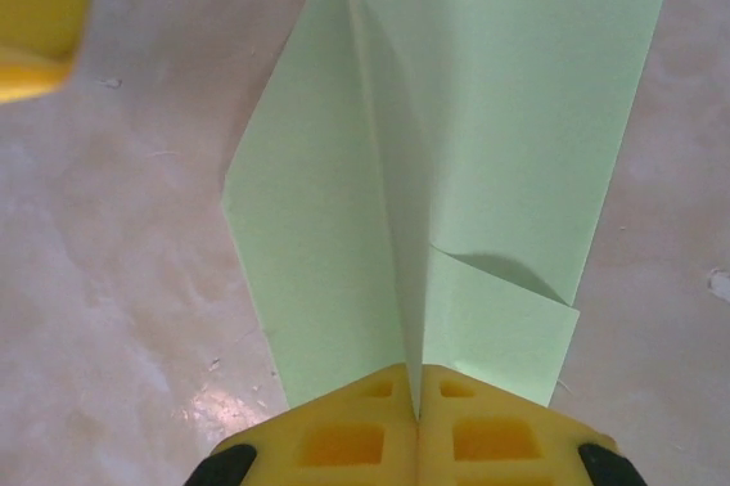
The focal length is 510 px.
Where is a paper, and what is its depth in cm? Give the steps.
Pixel: (424, 163)
Edge pixels: (258, 108), (602, 201)
Span in pixels = √((602 - 258)² + (201 - 108)²) = 356 px
True span ≈ 9.6 cm
Depth = focal length × true span / span in pixels = 510 × 9.6 / 356 = 13.8 cm
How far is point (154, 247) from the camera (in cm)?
14.3
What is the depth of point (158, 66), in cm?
15.7
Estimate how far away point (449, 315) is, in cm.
12.0
